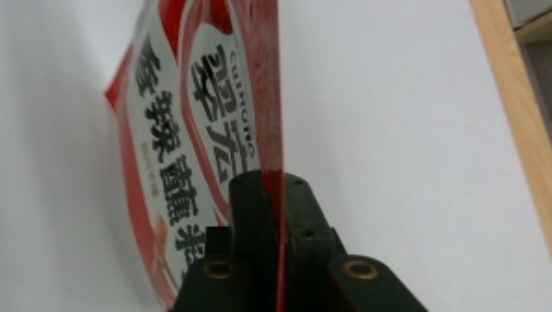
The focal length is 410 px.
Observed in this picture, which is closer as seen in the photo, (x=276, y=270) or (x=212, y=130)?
(x=276, y=270)

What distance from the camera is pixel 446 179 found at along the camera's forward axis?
0.379m

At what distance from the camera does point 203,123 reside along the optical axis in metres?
0.132

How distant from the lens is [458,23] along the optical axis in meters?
0.437

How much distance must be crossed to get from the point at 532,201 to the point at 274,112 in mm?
457

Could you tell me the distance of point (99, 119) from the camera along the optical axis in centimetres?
25.5

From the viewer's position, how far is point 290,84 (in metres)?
0.329

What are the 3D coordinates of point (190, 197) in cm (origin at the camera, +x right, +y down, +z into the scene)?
(-3.4, 1.6, 15.5)

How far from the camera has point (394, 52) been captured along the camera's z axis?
388 mm

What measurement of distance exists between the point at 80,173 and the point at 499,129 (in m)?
0.389

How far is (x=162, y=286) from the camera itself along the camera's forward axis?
192 mm

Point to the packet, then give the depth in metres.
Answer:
(209, 95), 0.124 metres

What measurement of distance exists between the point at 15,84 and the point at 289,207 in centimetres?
23.0

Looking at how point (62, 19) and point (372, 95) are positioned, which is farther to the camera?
point (372, 95)

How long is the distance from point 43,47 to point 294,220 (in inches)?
9.58

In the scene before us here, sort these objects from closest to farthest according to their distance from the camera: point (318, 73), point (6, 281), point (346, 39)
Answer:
point (6, 281) < point (318, 73) < point (346, 39)

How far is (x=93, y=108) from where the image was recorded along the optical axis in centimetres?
25.6

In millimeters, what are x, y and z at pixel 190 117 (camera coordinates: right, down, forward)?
(-31, -14, 143)
